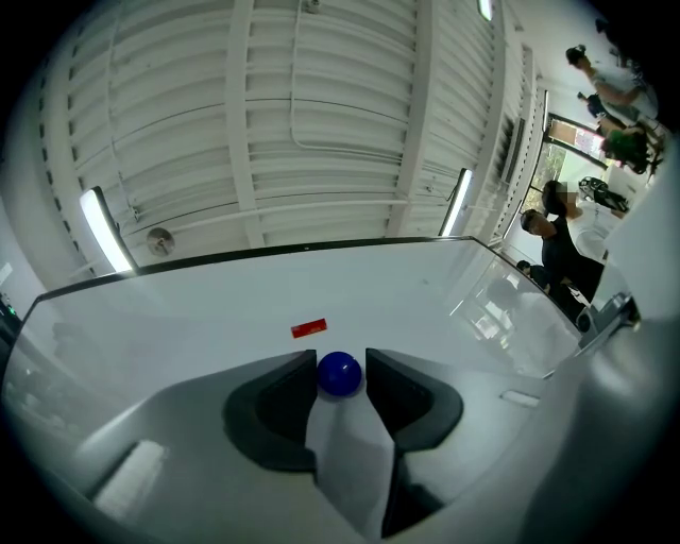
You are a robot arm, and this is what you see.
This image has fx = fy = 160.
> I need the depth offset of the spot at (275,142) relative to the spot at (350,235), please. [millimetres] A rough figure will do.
-838 millimeters
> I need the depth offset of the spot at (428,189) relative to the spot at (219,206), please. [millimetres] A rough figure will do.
699 millimeters
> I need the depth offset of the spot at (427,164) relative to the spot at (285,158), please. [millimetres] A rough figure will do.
475 millimeters
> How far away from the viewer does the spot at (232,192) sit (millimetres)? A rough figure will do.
1023 millimeters
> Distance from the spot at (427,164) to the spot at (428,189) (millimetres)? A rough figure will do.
330 millimeters
